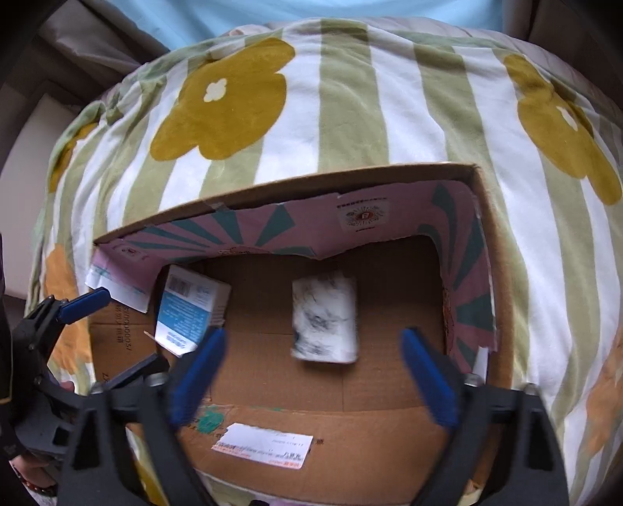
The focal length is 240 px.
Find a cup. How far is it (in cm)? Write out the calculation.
Position in the image: (325, 321)
Edge pixels: (324, 362), (325, 273)
Size in the image = sqrt((325 - 324)^2 + (362 - 273)^2) = 89 px
Physical size ≈ 6.7 cm
Distance from the camera = focal length * physical size / size in the image = 240 * 6.7 / 89 = 18.1 cm
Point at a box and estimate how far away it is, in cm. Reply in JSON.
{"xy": [389, 440], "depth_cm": 11.8}
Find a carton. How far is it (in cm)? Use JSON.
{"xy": [190, 311], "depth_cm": 20.0}
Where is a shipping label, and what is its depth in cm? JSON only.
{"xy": [262, 445], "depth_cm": 12.5}
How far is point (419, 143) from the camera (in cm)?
20.4
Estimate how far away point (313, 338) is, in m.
0.173
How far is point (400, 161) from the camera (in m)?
0.202
